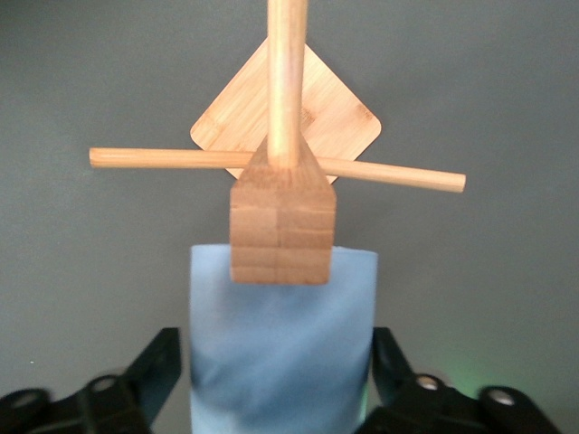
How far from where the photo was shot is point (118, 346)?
49.2 cm

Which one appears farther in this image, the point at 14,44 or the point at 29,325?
the point at 29,325

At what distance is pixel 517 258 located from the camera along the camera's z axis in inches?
18.42

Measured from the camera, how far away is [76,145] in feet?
1.342

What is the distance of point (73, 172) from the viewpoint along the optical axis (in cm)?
41.8

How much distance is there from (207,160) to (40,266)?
1.319ft

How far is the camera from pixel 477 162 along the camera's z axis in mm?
428

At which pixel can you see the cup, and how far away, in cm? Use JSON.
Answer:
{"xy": [281, 349], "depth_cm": 11.5}

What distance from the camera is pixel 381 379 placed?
0.131 metres

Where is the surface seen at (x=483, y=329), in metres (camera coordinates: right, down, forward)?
(0.275, 0.160, 0.499)

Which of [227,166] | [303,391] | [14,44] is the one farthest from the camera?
[14,44]

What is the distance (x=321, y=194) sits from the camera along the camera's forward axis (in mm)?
82

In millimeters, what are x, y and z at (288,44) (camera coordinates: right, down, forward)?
(-1, -43, 87)

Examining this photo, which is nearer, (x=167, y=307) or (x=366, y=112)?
(x=366, y=112)

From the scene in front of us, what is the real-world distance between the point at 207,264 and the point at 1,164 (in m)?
0.441

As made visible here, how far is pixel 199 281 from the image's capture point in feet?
0.396

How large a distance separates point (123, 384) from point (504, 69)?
47.0 cm

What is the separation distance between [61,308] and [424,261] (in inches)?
19.51
